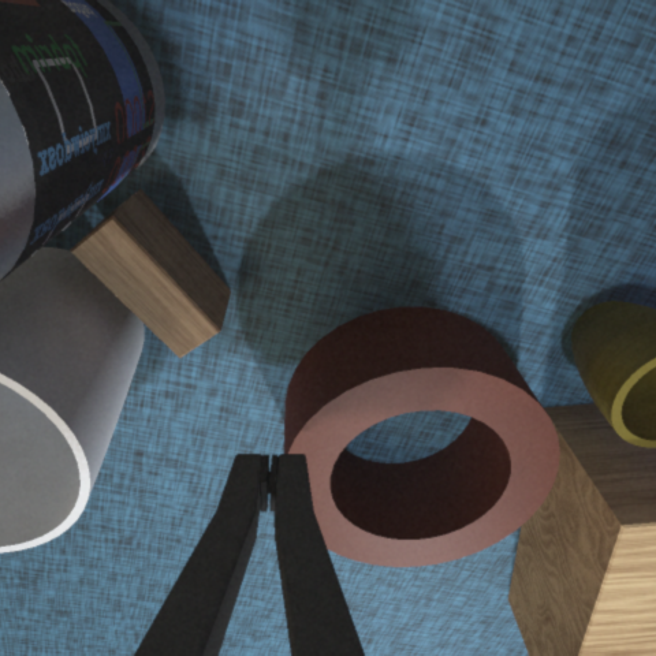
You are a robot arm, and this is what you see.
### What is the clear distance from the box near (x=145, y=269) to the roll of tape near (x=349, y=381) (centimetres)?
Approx. 4.6 cm

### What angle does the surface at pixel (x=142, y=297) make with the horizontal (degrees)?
Approx. 0 deg

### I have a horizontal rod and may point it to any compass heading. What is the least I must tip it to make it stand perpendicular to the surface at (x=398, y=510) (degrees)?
Approx. 0 deg

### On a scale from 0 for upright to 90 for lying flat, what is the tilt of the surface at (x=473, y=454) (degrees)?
Approx. 0 deg

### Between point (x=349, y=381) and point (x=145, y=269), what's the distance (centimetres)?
Approx. 8.4 cm

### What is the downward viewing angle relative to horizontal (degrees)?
Approx. 60 deg

